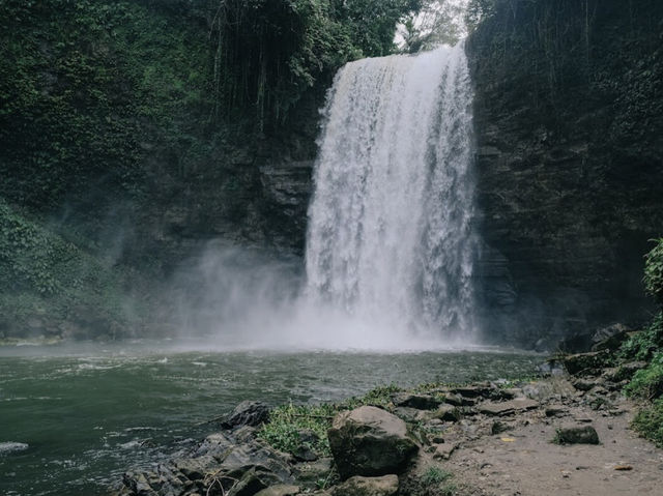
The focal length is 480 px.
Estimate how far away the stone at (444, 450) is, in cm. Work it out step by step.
Edges: (435, 448), (457, 448)
Real span ≈ 21.2 cm
Span in pixels = 457 − 435 = 22 px
Distance from the camera = focal length × real span ÷ span in pixels = 480 × 21.2 ÷ 22 = 462.5 cm
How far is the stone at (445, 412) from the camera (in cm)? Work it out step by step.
Edges: (433, 412), (460, 417)
Real span ≈ 34.2 cm
Span in pixels = √((460 − 433)² + (417 − 412)²) = 27 px
Distance from the camera = focal length × real span ÷ span in pixels = 480 × 34.2 ÷ 27 = 608.0 cm
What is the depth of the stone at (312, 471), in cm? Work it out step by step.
Edges: (295, 474), (332, 466)
Real span ≈ 36.6 cm
Span in pixels = √((332 − 295)² + (474 − 466)²) = 38 px
Distance from the camera = focal length × real span ÷ span in pixels = 480 × 36.6 ÷ 38 = 462.3 cm
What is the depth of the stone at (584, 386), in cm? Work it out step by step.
Edges: (572, 382), (595, 385)
Real span ≈ 34.5 cm
Span in pixels = √((595 − 572)² + (385 − 382)²) = 23 px
Distance from the camera = focal length × real span ÷ span in pixels = 480 × 34.5 ÷ 23 = 720.0 cm
